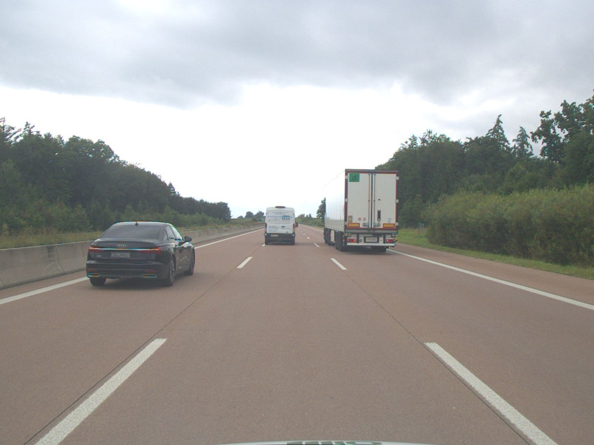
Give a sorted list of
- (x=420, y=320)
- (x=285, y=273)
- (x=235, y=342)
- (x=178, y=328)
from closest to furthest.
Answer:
1. (x=235, y=342)
2. (x=178, y=328)
3. (x=420, y=320)
4. (x=285, y=273)

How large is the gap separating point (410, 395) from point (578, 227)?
24407mm

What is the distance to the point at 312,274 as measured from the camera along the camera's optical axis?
57.1 feet

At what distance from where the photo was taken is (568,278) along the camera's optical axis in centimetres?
1688

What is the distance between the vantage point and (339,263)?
2241 cm

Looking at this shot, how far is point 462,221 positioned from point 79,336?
124 ft

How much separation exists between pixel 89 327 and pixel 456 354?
511cm

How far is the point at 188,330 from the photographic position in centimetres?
845

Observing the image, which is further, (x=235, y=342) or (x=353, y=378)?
(x=235, y=342)

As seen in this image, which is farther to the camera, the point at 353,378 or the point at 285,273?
the point at 285,273

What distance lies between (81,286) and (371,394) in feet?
22.5

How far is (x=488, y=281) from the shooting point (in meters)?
15.9

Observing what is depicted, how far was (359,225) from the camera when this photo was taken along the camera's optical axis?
90.8 feet

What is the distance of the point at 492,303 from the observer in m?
11.6

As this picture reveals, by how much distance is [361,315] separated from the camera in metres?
9.99

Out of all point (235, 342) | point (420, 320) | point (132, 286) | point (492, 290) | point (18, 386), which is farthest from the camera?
point (492, 290)

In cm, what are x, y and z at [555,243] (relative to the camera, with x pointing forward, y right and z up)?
(2731, 1184, -89)

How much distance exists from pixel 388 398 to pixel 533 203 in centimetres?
2791

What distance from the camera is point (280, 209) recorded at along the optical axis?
1462 inches

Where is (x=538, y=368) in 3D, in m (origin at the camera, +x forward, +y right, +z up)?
(6.40, 2.59, -1.49)

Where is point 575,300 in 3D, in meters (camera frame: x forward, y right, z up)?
(12.07, 5.63, -1.50)

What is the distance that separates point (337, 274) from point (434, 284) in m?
3.44
